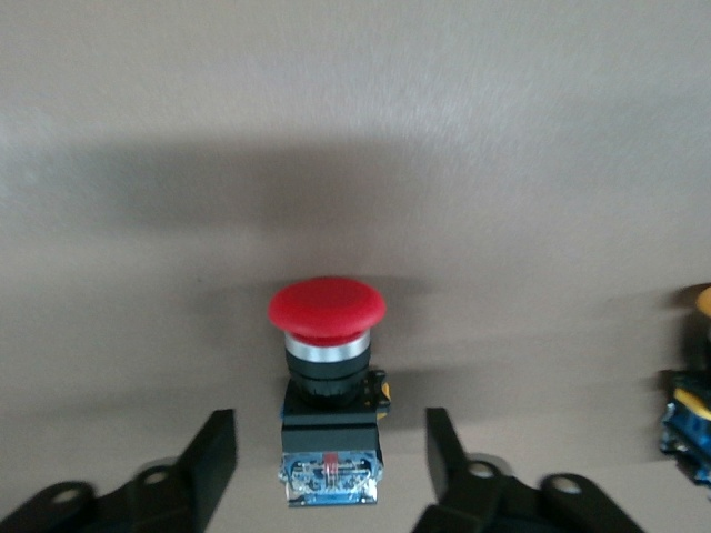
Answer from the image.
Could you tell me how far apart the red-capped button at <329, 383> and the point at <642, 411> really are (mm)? 133
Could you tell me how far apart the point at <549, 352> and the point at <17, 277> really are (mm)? 198
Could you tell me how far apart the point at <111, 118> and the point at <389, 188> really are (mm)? 94
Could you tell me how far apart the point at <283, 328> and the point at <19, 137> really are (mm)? 107
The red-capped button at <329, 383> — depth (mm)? 137
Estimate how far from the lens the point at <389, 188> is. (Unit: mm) 147
